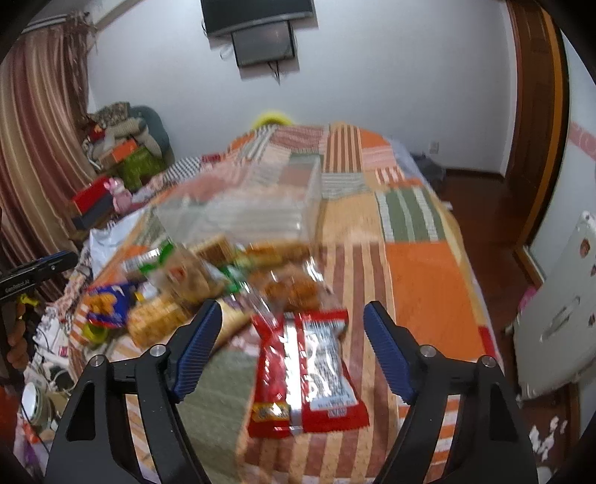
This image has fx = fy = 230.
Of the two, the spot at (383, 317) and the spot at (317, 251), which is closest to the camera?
The spot at (383, 317)

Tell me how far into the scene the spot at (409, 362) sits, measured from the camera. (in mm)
65 millimetres

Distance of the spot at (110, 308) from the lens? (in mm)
218 millimetres

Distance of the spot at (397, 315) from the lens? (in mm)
212 millimetres

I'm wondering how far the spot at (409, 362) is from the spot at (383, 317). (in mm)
29 millimetres

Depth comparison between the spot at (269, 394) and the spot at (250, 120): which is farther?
The spot at (250, 120)

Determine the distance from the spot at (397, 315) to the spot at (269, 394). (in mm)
146 millimetres

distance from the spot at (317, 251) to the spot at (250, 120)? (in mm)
1549 millimetres

